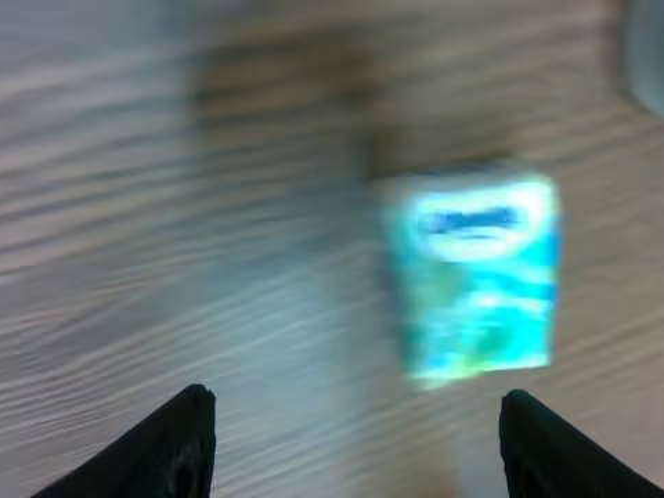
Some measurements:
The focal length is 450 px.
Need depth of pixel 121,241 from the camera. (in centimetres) about 14.7 cm
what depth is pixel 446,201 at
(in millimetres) about 141 mm
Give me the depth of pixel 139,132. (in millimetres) about 132 mm
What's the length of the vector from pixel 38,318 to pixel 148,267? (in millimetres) about 41 mm
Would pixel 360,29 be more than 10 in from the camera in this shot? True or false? false
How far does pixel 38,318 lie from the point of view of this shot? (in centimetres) about 15.6 cm
